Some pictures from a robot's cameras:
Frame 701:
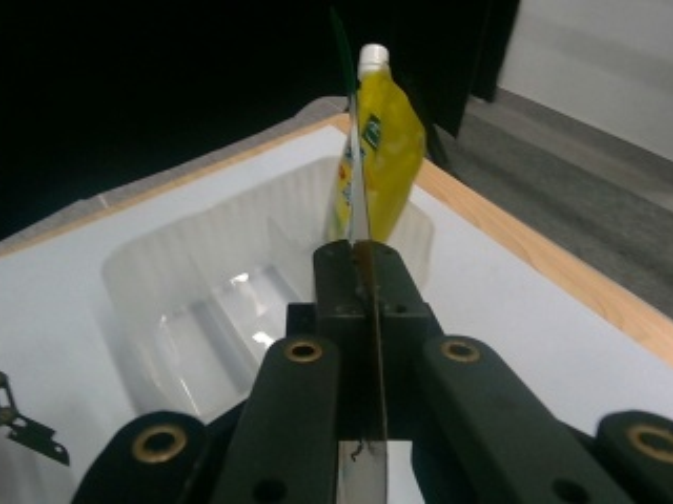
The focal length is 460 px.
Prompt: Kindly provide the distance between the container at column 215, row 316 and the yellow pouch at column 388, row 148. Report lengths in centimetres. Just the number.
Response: 22.4

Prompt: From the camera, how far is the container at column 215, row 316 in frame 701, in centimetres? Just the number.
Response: 40.8

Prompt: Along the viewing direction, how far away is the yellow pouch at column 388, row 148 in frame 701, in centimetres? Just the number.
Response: 28.6

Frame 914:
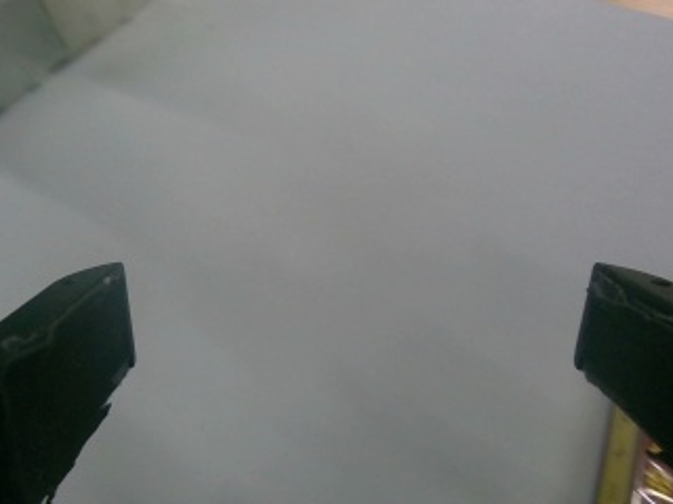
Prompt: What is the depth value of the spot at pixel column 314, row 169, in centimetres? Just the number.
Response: 22.0

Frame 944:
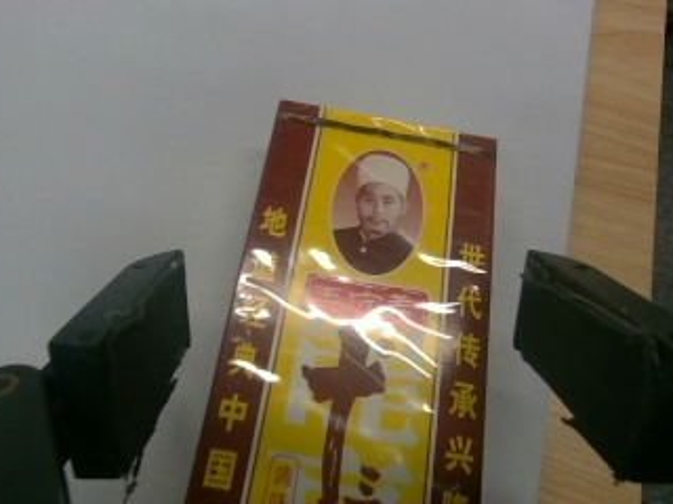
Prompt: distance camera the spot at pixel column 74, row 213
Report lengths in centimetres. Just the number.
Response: 13.0

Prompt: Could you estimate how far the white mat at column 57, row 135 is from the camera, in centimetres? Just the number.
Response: 13.7

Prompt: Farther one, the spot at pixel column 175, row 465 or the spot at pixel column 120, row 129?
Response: spot at pixel column 120, row 129

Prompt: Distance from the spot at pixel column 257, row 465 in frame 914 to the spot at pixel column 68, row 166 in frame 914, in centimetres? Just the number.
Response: 17.6

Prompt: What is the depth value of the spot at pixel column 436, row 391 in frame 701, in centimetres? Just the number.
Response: 6.7

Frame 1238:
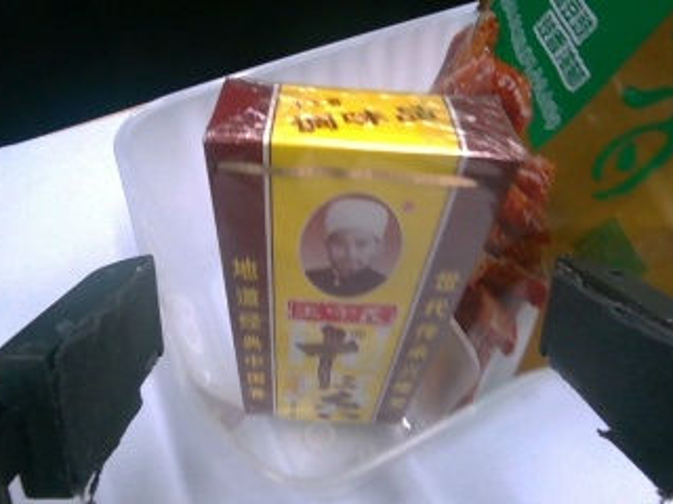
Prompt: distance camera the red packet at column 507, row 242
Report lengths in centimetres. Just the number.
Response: 13.0

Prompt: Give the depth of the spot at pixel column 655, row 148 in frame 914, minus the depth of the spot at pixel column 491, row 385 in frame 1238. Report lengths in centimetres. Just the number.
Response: 8.3

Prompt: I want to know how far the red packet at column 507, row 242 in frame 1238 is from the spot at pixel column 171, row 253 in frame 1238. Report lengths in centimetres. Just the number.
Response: 13.7

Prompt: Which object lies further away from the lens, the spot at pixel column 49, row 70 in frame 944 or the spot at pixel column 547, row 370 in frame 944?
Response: spot at pixel column 49, row 70 in frame 944

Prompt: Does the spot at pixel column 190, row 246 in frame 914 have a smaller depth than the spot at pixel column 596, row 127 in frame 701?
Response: Yes.

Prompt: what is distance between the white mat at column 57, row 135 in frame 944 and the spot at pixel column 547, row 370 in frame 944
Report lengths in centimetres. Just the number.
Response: 14.8

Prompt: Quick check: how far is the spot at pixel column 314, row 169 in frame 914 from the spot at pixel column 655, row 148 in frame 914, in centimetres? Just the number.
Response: 15.9

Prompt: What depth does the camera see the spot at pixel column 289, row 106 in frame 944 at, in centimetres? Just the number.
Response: 12.1

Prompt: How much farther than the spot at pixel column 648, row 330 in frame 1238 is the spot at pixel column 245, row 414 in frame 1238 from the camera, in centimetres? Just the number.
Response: 11.7

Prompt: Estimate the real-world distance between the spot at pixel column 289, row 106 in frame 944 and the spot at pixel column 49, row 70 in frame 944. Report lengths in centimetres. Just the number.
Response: 8.8

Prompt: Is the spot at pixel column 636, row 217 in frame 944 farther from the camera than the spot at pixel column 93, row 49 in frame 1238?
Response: No.

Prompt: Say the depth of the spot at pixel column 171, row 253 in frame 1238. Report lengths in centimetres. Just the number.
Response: 19.6

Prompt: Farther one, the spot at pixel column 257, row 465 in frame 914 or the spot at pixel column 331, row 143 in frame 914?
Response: spot at pixel column 331, row 143 in frame 914

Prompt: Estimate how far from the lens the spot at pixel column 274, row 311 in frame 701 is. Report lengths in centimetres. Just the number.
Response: 41.2

